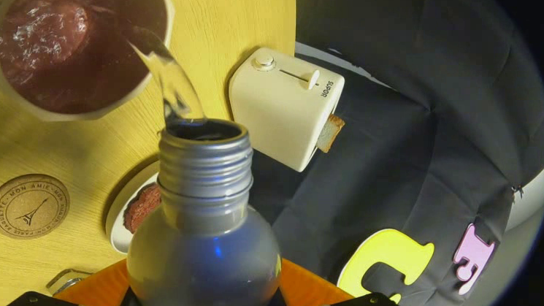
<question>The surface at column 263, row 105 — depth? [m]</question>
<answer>Approximately 0.364 meters</answer>
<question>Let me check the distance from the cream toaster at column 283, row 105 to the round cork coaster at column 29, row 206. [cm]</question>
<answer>Approximately 36.5 centimeters</answer>
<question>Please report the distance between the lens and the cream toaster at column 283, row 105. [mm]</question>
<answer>Approximately 349 millimeters</answer>
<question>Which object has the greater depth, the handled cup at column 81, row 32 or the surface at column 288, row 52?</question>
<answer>The surface at column 288, row 52</answer>
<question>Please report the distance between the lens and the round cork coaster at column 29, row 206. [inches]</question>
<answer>Approximately 5.8 inches</answer>
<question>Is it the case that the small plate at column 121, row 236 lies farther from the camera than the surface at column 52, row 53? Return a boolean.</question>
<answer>True</answer>
